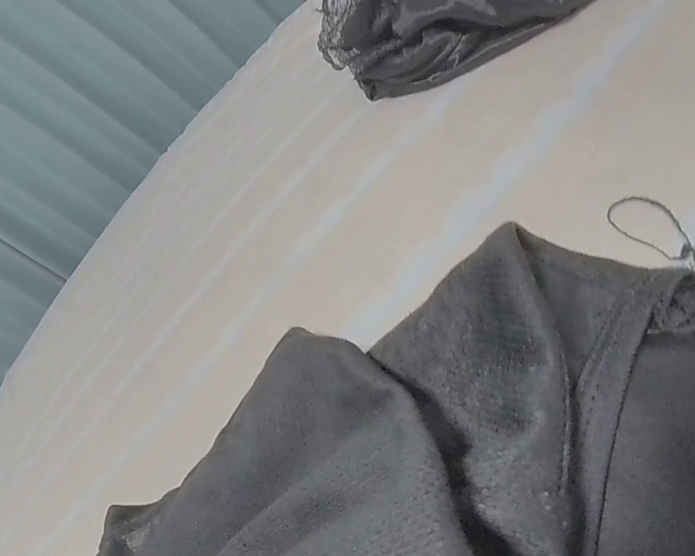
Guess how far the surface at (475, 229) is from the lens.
6.0 inches
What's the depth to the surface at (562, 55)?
7.4 inches
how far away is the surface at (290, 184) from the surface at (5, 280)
59.5 inches
